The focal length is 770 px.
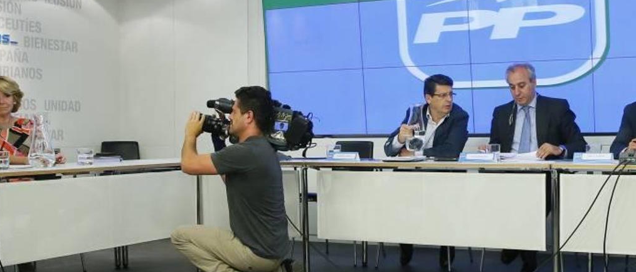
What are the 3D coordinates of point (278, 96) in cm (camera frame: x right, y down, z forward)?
(-37, -37, 717)

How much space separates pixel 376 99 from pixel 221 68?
63.8 inches

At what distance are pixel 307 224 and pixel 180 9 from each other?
364 centimetres

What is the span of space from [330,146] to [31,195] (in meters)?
3.34

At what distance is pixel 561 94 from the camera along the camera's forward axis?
6037 mm

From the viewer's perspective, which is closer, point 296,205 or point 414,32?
point 296,205

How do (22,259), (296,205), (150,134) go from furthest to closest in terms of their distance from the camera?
(150,134) → (296,205) → (22,259)

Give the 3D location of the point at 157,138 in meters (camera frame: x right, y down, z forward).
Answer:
(-1.63, 0.02, 7.76)

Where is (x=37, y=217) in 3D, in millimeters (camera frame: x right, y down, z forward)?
(-1468, 429, 3963)

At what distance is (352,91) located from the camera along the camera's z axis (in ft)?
22.5

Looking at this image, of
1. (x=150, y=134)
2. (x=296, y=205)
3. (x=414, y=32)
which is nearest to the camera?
(x=296, y=205)

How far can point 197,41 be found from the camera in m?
7.54

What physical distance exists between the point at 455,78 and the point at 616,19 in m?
1.30

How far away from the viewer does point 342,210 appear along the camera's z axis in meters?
4.62

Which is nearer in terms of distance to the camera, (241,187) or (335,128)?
(241,187)

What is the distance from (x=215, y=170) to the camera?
3963 mm

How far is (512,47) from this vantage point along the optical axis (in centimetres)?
616

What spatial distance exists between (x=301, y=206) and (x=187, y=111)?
3111mm

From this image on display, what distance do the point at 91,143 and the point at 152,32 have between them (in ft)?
4.22

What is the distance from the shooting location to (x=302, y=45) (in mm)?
7045

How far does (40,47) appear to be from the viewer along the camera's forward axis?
275 inches

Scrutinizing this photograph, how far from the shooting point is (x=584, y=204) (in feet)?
13.2
